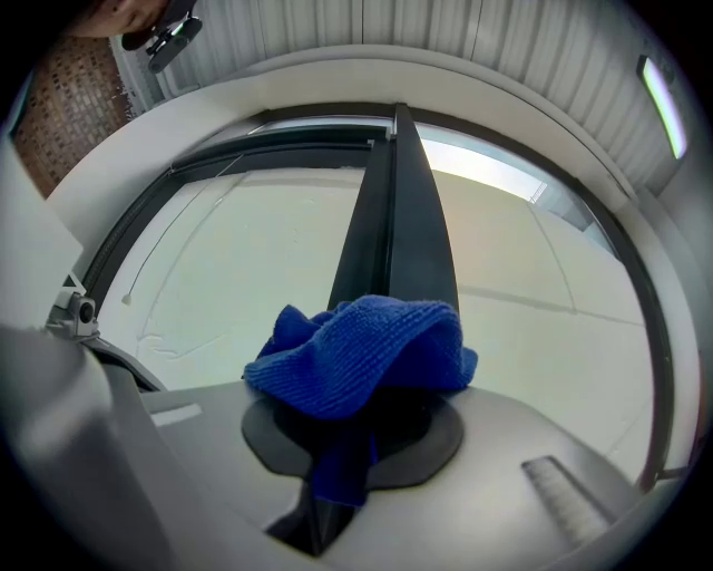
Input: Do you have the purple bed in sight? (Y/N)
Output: N.
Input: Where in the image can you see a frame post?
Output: (x=401, y=222)
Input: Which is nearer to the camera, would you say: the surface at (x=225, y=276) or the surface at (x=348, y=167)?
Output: The surface at (x=225, y=276).
